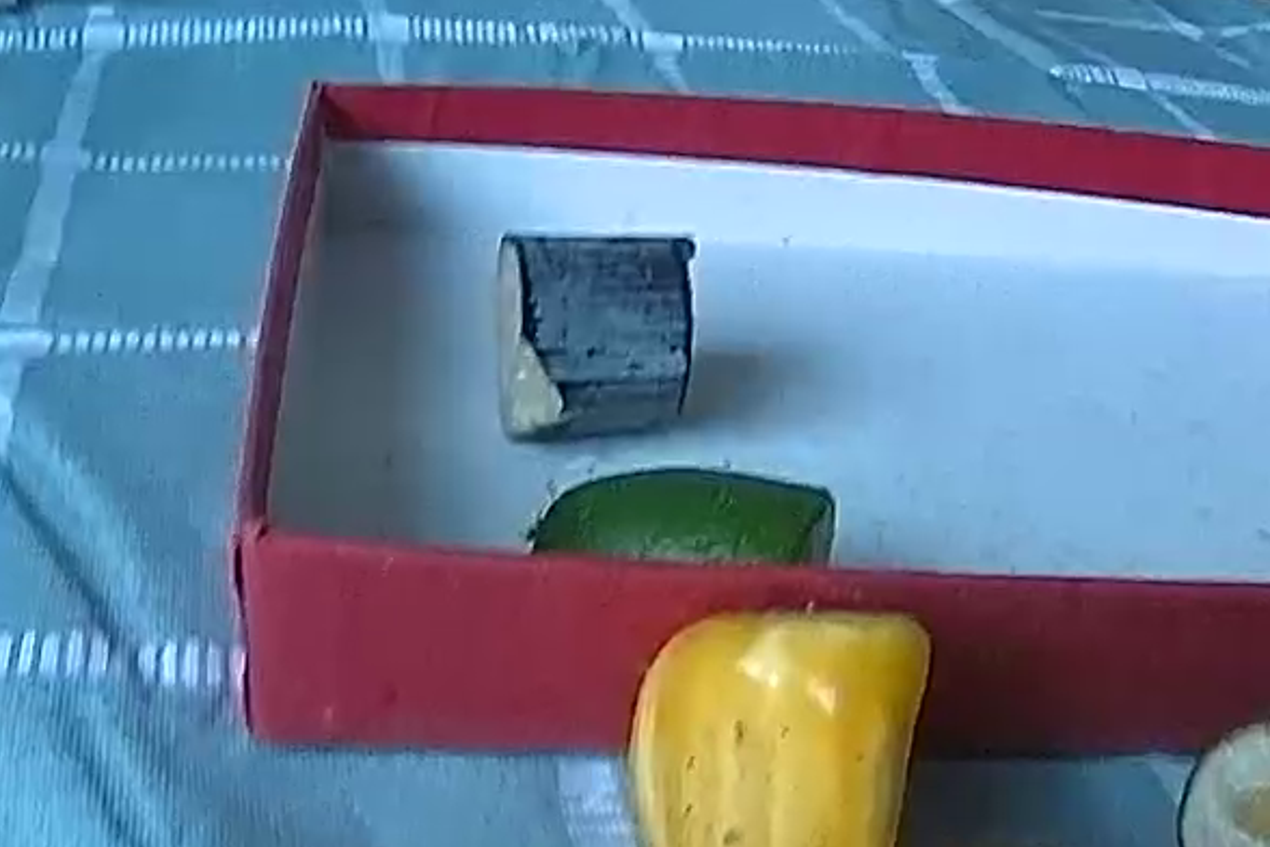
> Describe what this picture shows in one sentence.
A shallow red box with a white interior sits on a striped blue-green cloth, holding a dark cut chunk and a green piece, with a yellow piece in front of it and part of a pale round piece at the lower right.
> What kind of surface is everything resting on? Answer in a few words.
A blue-green cloth with white stripes
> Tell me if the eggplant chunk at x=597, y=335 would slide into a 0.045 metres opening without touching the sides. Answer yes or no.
Yes
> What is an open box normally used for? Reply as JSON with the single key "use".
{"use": "holding or storing things"}
